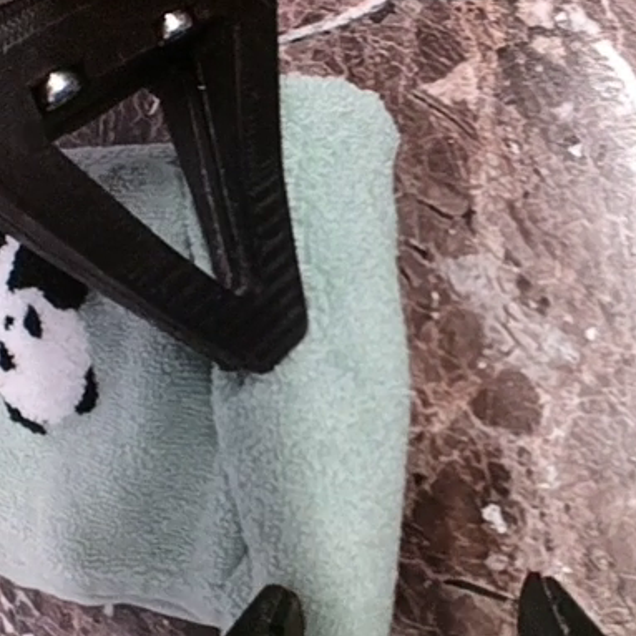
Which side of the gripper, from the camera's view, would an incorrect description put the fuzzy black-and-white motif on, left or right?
right
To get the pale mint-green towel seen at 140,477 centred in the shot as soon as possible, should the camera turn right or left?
left
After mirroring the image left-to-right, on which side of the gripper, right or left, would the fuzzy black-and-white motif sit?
right
